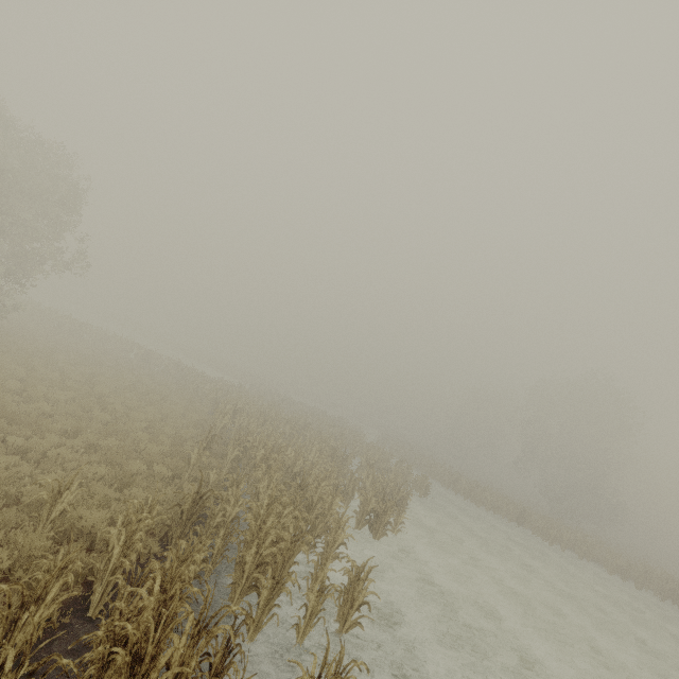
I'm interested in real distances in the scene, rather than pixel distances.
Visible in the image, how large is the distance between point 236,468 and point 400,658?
8569mm

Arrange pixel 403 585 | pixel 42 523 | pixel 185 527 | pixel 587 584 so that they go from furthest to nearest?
pixel 587 584 → pixel 403 585 → pixel 185 527 → pixel 42 523

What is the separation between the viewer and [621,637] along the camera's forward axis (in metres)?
14.8

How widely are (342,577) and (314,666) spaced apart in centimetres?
611

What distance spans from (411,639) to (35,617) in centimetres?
855

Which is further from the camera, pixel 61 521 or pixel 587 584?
pixel 587 584

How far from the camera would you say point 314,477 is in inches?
507

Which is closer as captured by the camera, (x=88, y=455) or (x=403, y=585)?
(x=88, y=455)

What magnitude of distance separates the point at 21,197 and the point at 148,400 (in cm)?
1427

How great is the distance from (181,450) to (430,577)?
428 inches

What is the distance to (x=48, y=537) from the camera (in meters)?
6.31

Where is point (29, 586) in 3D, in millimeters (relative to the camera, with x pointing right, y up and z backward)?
(-4817, -3829, -5270)

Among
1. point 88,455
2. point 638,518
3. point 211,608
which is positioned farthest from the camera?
point 638,518

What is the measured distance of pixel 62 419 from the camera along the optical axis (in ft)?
39.0

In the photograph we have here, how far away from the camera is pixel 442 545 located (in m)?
17.0

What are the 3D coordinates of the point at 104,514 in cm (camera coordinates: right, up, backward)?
(-516, -383, -746)

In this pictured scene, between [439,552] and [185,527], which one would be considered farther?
[439,552]

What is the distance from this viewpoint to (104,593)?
18.5 ft

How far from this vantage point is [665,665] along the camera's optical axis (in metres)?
13.8

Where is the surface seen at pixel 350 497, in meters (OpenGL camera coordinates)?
(0.53, -7.48, -16.11)
